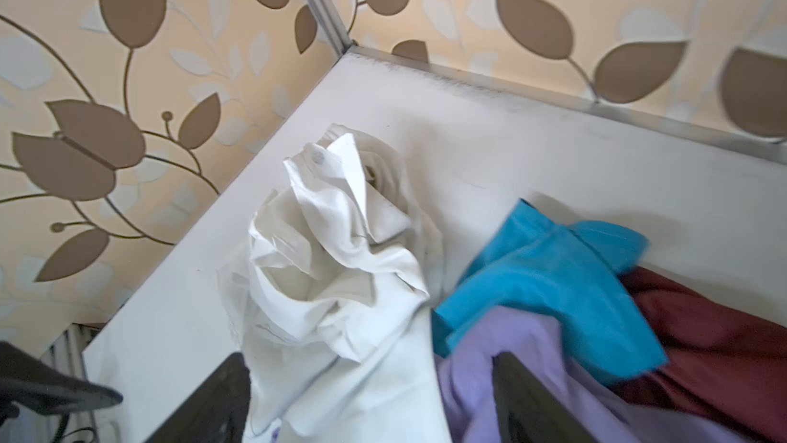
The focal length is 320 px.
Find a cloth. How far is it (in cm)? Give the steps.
Location: (740, 372)
Edges: (705, 417), (741, 312)
Size in pixels = sqrt((741 - 705)^2 + (417 - 312)^2) = 111 px
Physical size ≈ 7.5 cm
Depth = focal length * physical size / size in pixels = 320 * 7.5 / 111 = 21.6 cm
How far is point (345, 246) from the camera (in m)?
0.29
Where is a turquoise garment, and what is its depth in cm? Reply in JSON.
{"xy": [546, 267], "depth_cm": 25.7}
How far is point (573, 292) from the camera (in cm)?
24.2
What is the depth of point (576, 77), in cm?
38.3
